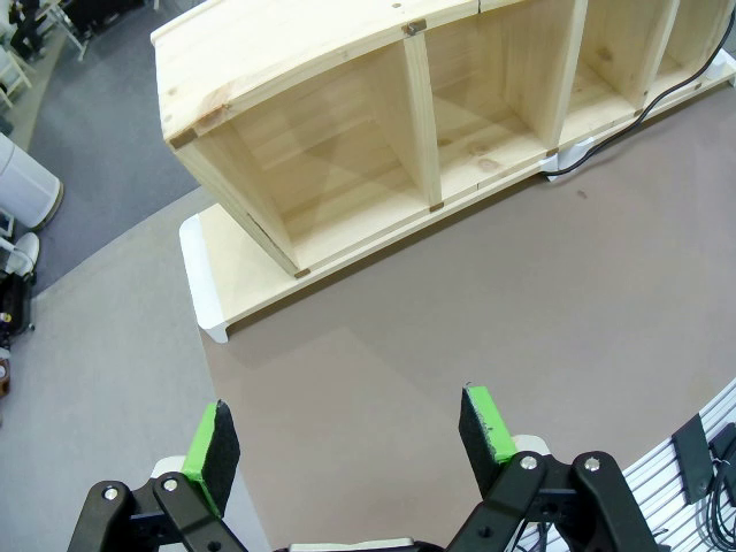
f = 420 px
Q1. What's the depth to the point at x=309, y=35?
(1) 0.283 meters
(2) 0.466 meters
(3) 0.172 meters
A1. 1

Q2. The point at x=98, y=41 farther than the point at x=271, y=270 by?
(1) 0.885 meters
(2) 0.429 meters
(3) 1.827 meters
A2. 3

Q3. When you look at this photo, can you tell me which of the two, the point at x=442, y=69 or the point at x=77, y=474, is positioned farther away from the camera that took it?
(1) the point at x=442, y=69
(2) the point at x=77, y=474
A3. 2

